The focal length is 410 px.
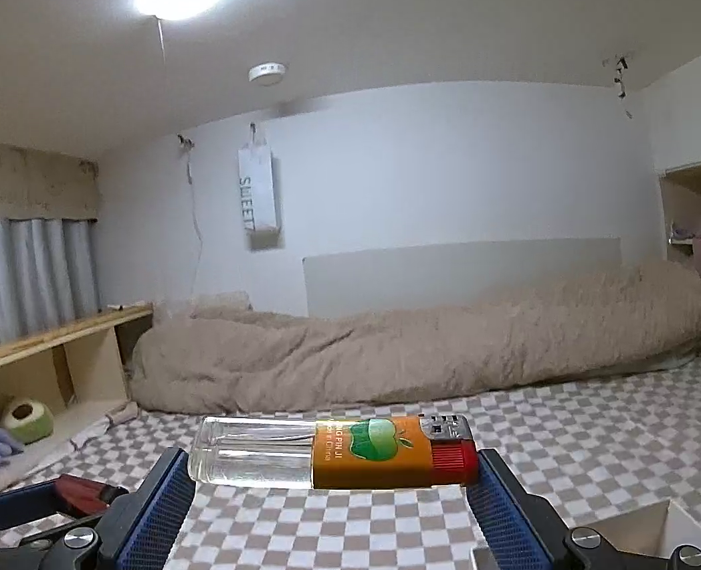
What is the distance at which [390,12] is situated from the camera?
0.850 m

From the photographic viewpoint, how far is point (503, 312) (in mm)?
1113

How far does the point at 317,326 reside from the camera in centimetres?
124.7

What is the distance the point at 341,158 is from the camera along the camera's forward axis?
1364 millimetres

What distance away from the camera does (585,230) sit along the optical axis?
1293 millimetres

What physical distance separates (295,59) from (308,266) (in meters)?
0.686

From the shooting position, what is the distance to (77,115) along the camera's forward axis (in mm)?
1001

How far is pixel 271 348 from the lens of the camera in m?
1.184

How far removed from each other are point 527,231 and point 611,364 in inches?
21.59

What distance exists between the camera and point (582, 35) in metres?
0.885

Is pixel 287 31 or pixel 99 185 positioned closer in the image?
pixel 287 31

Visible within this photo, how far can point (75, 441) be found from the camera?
0.843 meters

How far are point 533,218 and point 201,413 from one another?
123.3 cm

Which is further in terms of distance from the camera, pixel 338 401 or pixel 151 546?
pixel 338 401

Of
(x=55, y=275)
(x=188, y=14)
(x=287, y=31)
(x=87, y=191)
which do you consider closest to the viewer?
(x=188, y=14)

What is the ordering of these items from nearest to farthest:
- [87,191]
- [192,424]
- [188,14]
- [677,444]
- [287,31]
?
[677,444]
[188,14]
[287,31]
[192,424]
[87,191]

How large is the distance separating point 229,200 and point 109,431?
873 mm

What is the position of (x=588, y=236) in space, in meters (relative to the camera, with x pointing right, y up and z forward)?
(0.842, 0.198, 1.294)

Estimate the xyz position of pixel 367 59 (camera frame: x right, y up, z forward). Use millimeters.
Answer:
(56, 675, 1099)

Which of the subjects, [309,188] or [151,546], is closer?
[151,546]

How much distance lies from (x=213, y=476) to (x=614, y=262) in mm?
1555

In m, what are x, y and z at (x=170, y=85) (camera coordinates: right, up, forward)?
(-0.511, 0.604, 1.035)

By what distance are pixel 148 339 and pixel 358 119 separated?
100.8 centimetres
